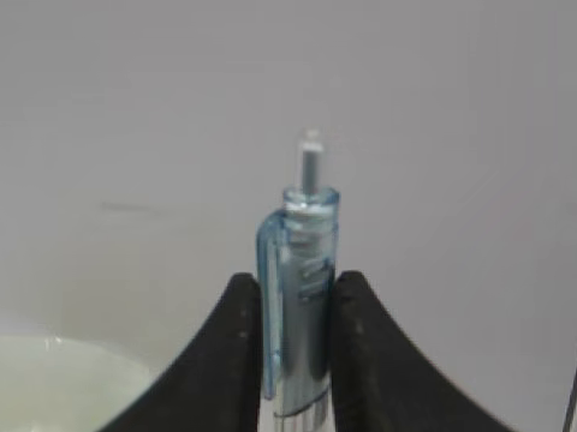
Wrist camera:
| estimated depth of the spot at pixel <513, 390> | 313 mm |
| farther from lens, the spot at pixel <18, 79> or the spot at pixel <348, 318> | the spot at pixel <18, 79> |
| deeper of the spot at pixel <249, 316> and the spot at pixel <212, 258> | the spot at pixel <212, 258> |
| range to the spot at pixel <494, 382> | 315 mm |
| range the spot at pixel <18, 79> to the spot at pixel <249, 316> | 288 mm |
